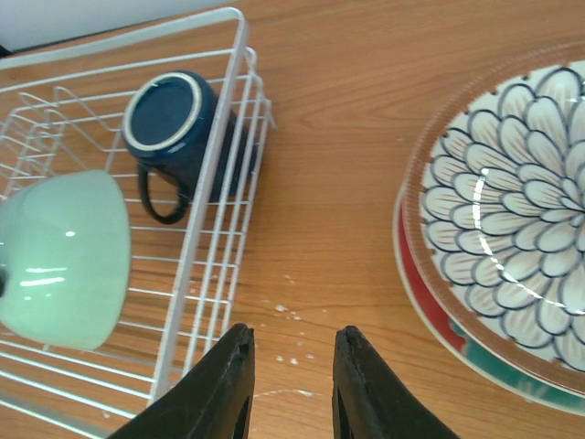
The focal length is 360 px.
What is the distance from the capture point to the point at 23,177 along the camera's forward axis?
483 millimetres

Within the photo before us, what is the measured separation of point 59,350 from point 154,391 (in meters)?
0.251

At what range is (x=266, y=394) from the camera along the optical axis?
284mm

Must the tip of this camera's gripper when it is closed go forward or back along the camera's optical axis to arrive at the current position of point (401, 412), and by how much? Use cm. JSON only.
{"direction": "back", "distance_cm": 4.2}

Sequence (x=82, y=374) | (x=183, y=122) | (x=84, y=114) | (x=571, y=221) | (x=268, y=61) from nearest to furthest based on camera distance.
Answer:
1. (x=571, y=221)
2. (x=183, y=122)
3. (x=82, y=374)
4. (x=268, y=61)
5. (x=84, y=114)

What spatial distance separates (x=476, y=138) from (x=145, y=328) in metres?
0.328

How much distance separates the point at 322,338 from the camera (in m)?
0.284

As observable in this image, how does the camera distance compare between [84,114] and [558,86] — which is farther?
[84,114]

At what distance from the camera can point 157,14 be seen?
0.518 metres

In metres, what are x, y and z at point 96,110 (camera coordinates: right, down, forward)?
(-0.269, -0.148, 0.488)

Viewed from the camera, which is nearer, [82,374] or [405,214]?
[405,214]

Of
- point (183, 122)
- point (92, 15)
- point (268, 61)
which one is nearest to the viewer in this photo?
point (183, 122)

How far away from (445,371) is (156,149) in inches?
10.32

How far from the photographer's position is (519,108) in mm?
237

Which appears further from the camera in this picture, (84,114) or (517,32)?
(84,114)

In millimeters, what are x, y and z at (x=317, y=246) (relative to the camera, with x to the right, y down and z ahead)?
(22, 25, 311)

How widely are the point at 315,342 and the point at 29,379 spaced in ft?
1.031

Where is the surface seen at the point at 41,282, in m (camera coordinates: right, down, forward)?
(-0.136, 0.035, 0.193)

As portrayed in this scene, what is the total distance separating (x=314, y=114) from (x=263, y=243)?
14.0 cm

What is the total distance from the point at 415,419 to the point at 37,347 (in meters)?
0.456

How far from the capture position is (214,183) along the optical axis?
12.41 inches

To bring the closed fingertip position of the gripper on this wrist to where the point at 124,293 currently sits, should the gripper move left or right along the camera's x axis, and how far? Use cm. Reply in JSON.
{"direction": "left", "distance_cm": 9.7}

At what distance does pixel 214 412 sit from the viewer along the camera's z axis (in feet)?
0.181

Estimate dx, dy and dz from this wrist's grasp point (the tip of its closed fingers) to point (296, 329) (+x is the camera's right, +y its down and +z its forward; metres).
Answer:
(0.002, 0.059, 0.197)

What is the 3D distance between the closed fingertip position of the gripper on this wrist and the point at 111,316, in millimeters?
154

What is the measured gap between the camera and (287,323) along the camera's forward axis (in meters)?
0.298

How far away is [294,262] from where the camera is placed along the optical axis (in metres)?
0.314
